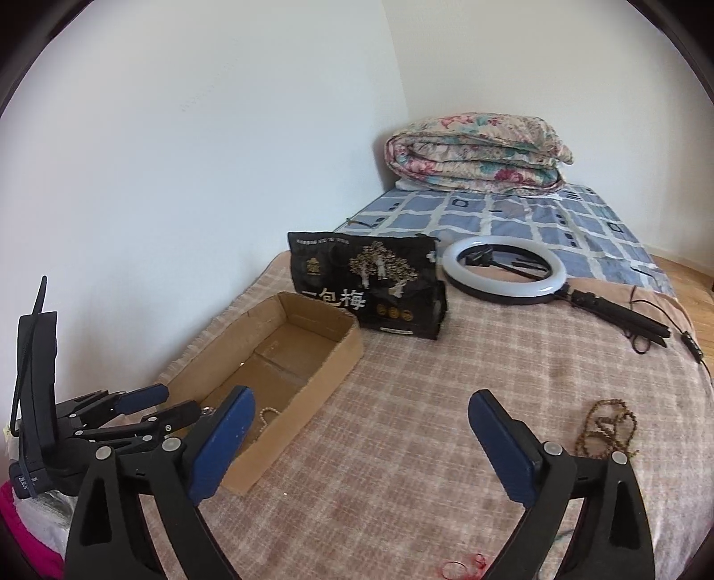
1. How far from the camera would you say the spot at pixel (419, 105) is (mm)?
1162 mm
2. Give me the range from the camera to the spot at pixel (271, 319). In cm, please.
43.5 cm
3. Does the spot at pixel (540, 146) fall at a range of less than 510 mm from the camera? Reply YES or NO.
NO
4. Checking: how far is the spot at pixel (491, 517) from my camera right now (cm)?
17.8 cm
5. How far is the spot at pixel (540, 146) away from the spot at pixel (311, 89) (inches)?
31.0 in
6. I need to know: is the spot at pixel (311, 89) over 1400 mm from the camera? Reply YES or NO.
NO
